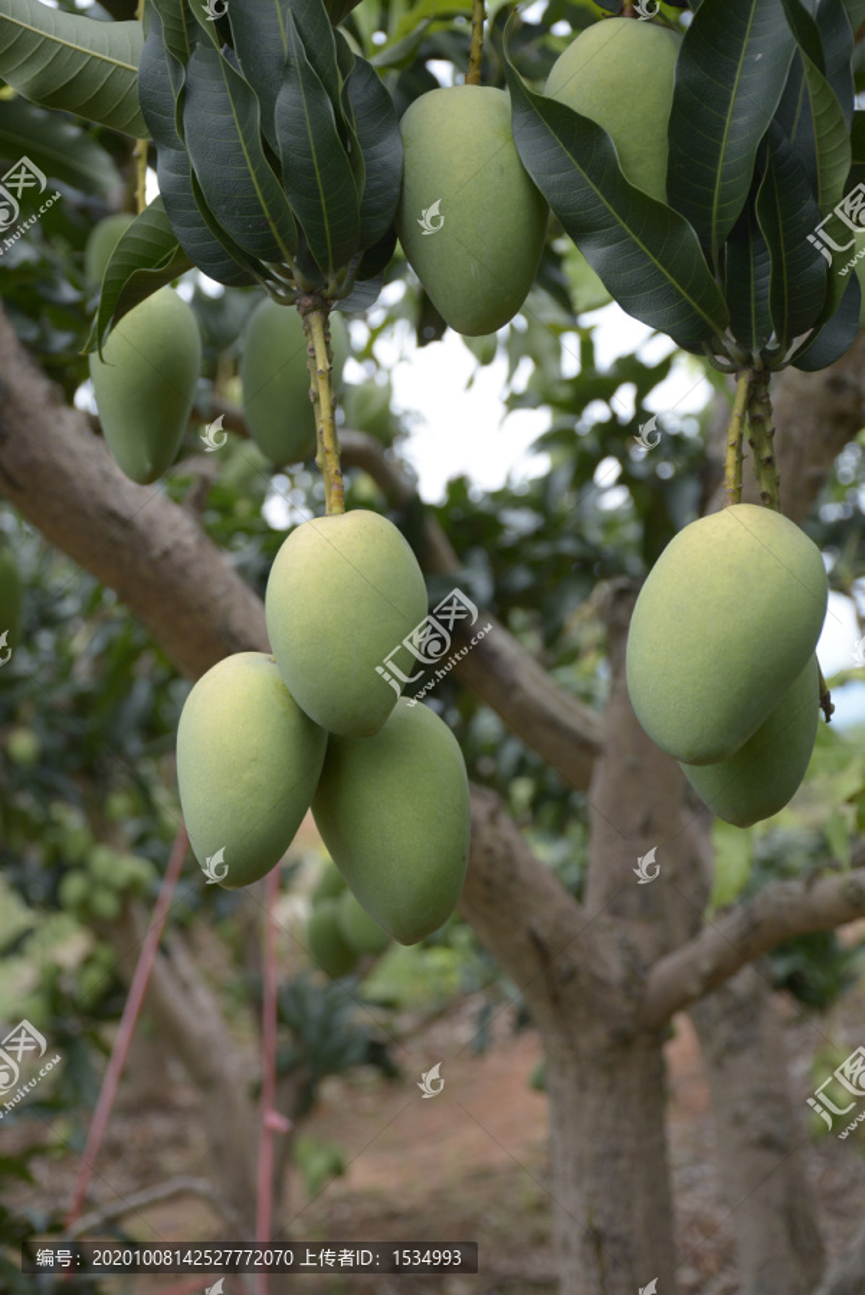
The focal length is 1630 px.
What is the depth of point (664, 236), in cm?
70.1
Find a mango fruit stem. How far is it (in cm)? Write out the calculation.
Pixel: (324, 400)
Opposite edges: (313, 297), (336, 515)
Size in pixels = √((336 − 313)² + (515 − 297)²) = 219 px
True size ≈ 9.6 cm
Distance = focal length × true size / size in pixels = 1630 × 9.6 / 219 = 71.5 cm
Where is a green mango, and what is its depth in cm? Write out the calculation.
Pixel: (723, 630)
Opposite edges: (671, 754), (775, 512)
Size in pixels = √((775 − 671)² + (754 − 512)²) = 263 px
True size ≈ 10.8 cm
Distance = focal length × true size / size in pixels = 1630 × 10.8 / 263 = 66.9 cm
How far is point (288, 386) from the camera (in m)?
0.949
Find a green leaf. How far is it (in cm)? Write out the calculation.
Pixel: (615, 220)
Opposite edges: (505, 65), (710, 335)
Size in pixels = √((710 − 505)² + (335 − 65)²) = 339 px
True size ≈ 14.7 cm
Distance = focal length × true size / size in pixels = 1630 × 14.7 / 339 = 70.7 cm
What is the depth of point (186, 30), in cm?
71.5
